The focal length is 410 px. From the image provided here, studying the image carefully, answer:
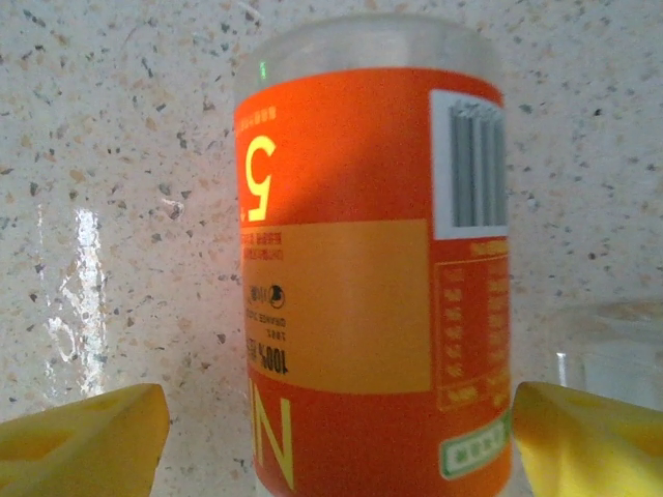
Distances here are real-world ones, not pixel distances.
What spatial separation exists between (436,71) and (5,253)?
0.124m

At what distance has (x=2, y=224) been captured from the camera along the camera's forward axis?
11.4 centimetres

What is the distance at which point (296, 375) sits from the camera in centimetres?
7.0

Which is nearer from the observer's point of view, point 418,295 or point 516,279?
point 418,295

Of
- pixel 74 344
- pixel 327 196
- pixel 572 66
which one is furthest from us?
pixel 572 66

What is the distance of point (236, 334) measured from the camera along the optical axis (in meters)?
0.120

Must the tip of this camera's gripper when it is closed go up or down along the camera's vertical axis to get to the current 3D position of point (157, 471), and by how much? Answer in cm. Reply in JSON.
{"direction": "down", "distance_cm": 2.9}

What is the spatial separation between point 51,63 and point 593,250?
0.179 metres

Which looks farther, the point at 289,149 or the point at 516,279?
the point at 516,279

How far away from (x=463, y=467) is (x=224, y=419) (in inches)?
2.97

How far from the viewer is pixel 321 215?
2.57 inches

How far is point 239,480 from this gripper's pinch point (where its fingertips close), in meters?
0.051

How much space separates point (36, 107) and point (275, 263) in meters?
0.099

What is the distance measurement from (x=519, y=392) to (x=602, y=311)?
0.218 ft

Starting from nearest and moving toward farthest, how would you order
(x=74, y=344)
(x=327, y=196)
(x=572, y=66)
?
(x=327, y=196)
(x=74, y=344)
(x=572, y=66)

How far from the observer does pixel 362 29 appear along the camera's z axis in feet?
0.210

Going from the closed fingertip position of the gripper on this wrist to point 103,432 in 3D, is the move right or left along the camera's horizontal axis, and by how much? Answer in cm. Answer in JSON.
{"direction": "left", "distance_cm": 4.1}

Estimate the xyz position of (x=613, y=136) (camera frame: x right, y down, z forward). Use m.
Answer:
(0.096, -0.040, 0.137)

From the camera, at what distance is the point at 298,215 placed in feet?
0.219

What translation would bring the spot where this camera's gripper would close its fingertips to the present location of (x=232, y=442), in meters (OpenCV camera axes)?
(-0.031, 0.021, 0.026)

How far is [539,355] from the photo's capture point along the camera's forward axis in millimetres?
131

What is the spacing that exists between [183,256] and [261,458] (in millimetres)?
64

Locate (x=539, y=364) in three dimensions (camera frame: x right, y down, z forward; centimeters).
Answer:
(6.7, 3.6, 13.1)

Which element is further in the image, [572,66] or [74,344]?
[572,66]

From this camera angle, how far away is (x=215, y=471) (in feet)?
0.387

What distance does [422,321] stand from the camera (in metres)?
0.065

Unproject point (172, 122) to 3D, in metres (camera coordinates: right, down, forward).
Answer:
(-0.048, -0.039, 0.121)
